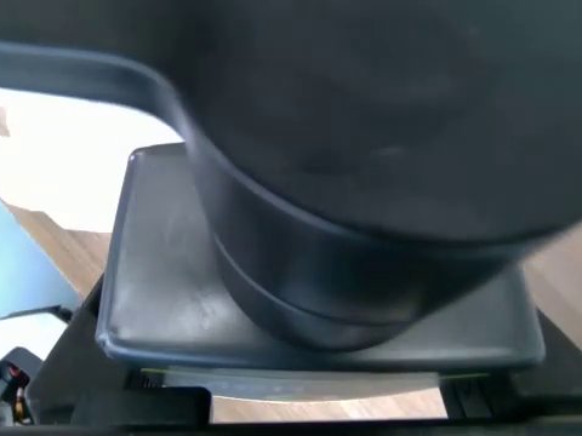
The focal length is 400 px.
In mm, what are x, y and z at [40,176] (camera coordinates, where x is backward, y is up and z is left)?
(-341, 39, 230)

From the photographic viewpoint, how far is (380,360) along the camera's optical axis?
0.218 feet

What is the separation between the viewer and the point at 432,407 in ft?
1.361

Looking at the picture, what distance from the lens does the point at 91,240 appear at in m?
0.392

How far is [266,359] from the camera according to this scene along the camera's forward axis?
0.064 metres

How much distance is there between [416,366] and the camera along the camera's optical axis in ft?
0.221

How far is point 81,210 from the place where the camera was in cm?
31.5

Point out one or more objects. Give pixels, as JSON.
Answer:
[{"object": "broad black cap", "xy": [352, 170]}]

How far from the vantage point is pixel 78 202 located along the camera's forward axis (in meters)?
0.312

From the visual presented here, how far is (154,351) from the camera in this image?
62 millimetres
